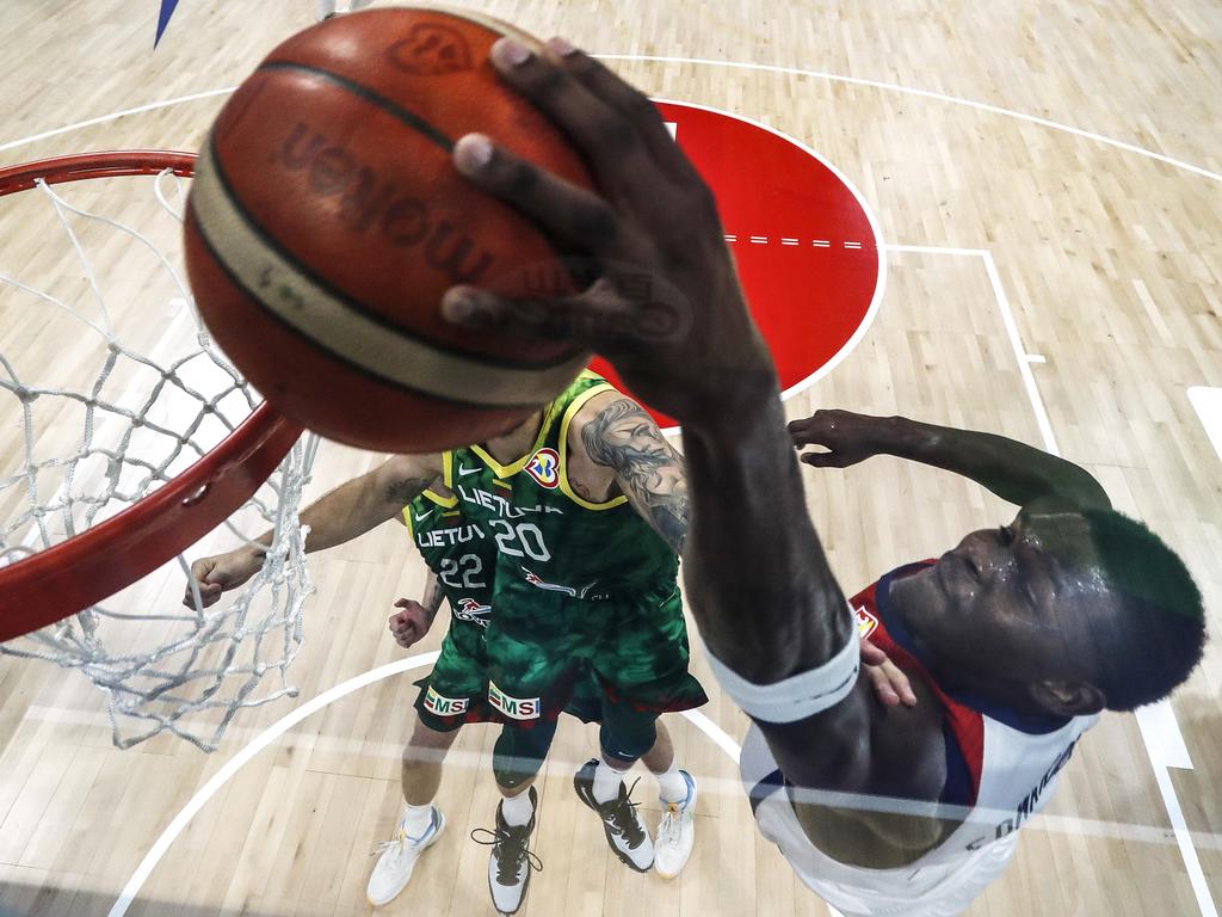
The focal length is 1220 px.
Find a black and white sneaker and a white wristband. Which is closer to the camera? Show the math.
Black and white sneaker: pixel (617, 820), depth: about 217.5 cm
White wristband: pixel (795, 685), depth: about 118.2 cm
Depths: 118.2 < 217.5
Answer: white wristband
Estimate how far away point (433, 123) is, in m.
0.99
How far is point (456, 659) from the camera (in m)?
1.98
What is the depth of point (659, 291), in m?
0.93
